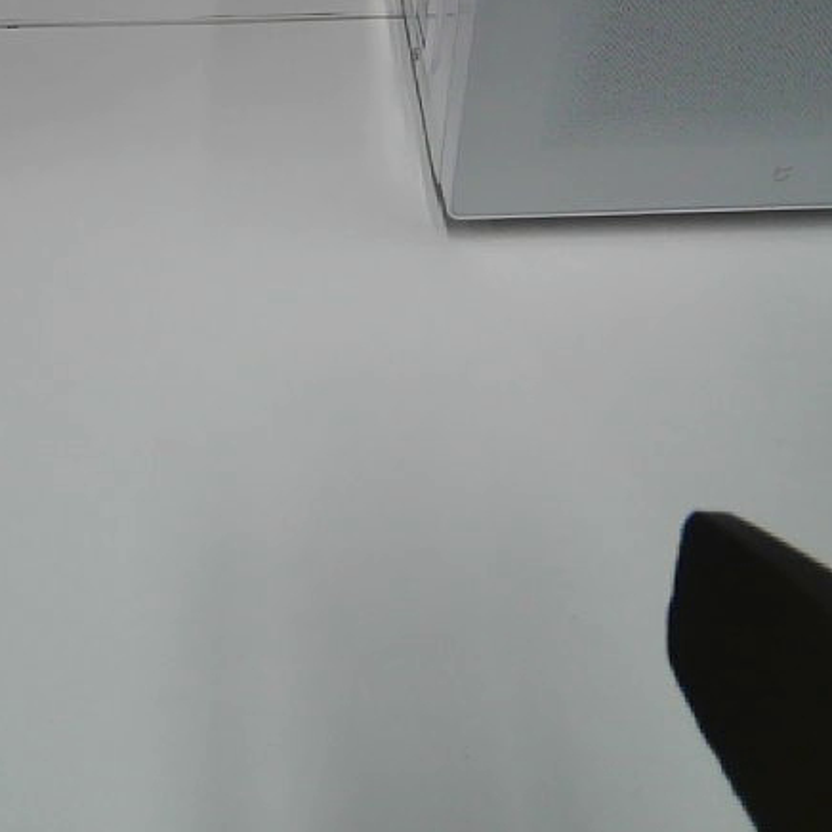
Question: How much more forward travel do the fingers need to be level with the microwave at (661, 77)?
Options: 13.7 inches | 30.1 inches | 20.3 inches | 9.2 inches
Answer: 13.7 inches

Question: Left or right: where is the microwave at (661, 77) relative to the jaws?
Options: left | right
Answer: right

